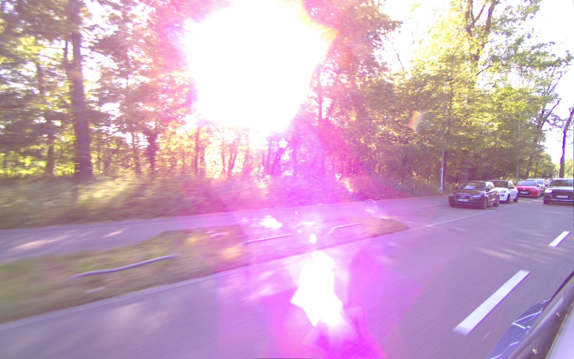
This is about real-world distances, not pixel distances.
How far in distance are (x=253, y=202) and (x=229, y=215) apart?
1.99 meters

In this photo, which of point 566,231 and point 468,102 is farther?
point 468,102

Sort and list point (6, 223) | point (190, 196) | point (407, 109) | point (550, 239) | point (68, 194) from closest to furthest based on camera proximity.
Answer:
point (6, 223)
point (550, 239)
point (68, 194)
point (190, 196)
point (407, 109)

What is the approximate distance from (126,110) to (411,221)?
13618mm

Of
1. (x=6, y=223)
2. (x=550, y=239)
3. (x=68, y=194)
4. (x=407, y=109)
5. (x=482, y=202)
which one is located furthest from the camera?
(x=407, y=109)

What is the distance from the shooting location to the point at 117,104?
1699 centimetres

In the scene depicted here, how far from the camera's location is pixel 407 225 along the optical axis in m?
9.18

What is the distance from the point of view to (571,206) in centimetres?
1605

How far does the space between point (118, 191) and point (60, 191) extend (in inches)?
62.0

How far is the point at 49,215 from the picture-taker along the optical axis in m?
7.66

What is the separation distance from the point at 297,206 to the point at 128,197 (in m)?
6.31

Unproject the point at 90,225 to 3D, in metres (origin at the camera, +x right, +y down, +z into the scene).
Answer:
(-4.86, 1.20, 7.48)

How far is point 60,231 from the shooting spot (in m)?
6.81

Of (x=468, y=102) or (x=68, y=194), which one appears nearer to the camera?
(x=68, y=194)

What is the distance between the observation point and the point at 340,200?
48.5ft

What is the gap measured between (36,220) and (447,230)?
35.7 ft

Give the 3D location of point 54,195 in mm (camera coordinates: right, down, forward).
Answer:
(-6592, 543, 8574)

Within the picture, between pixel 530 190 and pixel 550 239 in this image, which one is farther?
pixel 530 190

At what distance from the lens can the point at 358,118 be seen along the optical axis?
611 inches

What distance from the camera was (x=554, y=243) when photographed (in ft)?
22.9

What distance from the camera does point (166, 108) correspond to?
1622 centimetres

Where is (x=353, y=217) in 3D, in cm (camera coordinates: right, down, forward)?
(235, 131, 989)

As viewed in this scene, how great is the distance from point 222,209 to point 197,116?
5.44 m
